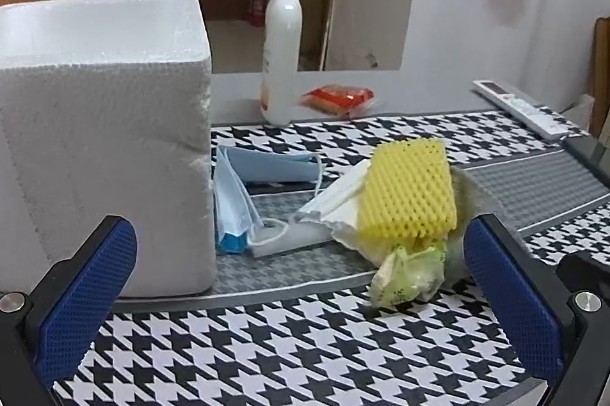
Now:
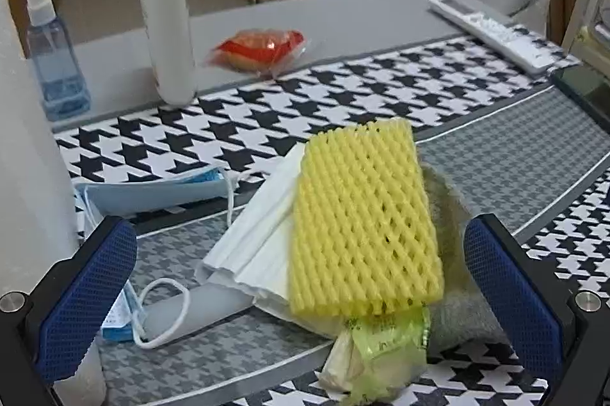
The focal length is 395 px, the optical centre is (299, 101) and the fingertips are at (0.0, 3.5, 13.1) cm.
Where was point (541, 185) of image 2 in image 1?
[540, 209]
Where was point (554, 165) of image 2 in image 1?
[552, 198]
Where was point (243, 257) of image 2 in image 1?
[326, 209]
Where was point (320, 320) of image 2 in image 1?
[375, 247]
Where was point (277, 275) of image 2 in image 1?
[350, 217]
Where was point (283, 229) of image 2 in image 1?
[355, 199]
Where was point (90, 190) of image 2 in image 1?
[228, 151]
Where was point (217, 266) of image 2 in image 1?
[308, 212]
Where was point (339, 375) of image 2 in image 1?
[385, 277]
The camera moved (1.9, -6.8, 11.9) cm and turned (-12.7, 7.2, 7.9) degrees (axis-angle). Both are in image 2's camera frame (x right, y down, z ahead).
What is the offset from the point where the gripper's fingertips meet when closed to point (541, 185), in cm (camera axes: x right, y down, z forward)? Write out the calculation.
In image 1: (540, 209)
Lens distortion: large, but it has little effect on this depth
Without the rotation = (540, 209) rotated by (12.7, -7.2, -7.9) degrees = (477, 88)
Parallax in y = 88 - 185 = -97 px
Pixels from centre = 88 - 101 = -13 px
Depth = (focal length * move down - pixels from centre * move ahead) / parallax = (395 * (-6.8) - (-13) * 11.9) / (-97) = (-2686 - (-154.7)) / (-97) = -2531.3 / (-97) = 26.1 cm
Right of the camera: about 18.8 cm
Down from the camera: about 6.6 cm
From the fingertips = (right, down, depth) - fingertips = (18.8, 6.6, 26.1) - (0.0, 3.5, 13.1) = (18.8, 3.1, 13.0) cm
Between the fingers? no
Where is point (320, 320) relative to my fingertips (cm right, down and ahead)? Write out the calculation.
In image 1: (375, 247)
Lens distortion: too large to triangulate
Estimated depth: about 16.4 cm
Right of the camera: about 1.0 cm
Down from the camera: about 10.2 cm
From the fingertips = (right, down, depth) - fingertips = (1.0, 10.2, 16.4) - (0.0, 3.5, 13.1) = (1.0, 6.7, 3.3) cm
Between the fingers? no
